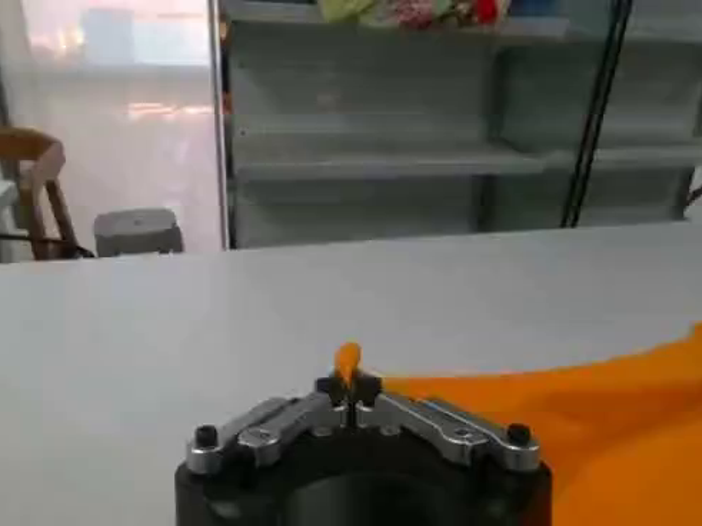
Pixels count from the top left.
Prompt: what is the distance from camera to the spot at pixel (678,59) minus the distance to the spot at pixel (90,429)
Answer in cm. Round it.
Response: The spot at pixel (678,59) is farther by 124 cm.

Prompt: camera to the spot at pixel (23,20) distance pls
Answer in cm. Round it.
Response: The depth is 138 cm.

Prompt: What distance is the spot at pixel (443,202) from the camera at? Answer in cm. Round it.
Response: Maybe 174 cm.

